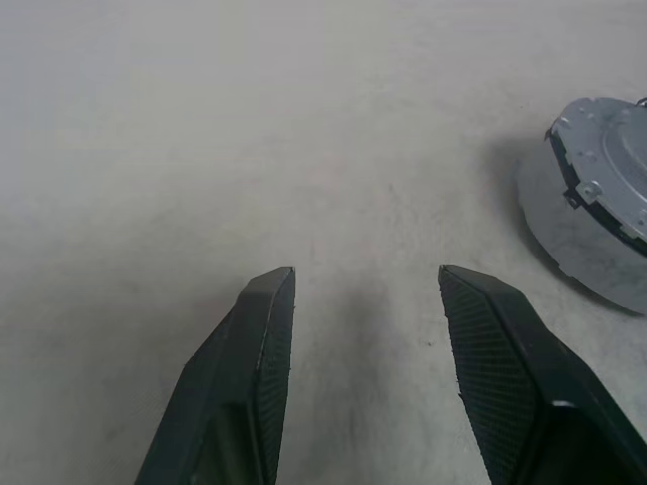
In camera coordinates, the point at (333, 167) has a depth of 16.9 centimeters.
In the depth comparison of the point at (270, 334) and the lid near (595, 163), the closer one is the point at (270, 334).
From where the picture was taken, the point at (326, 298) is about 13.2 centimeters away.
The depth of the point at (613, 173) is 13.7 centimeters.
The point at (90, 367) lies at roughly 10.8 centimeters from the camera.
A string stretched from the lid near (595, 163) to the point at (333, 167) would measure 9.7 centimeters.
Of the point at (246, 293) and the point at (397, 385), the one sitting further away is the point at (397, 385).
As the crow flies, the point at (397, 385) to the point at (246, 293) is 6.5 centimeters.
